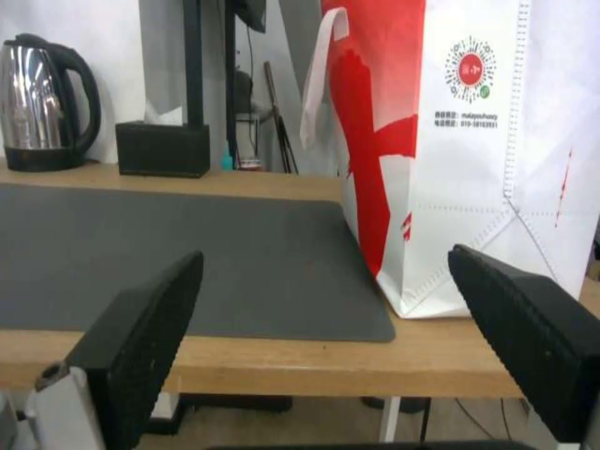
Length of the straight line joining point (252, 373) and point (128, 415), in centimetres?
approx. 19.2cm
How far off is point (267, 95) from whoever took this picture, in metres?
approx. 2.827m
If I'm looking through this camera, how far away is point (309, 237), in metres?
approx. 0.495m
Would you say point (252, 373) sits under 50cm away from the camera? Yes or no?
yes
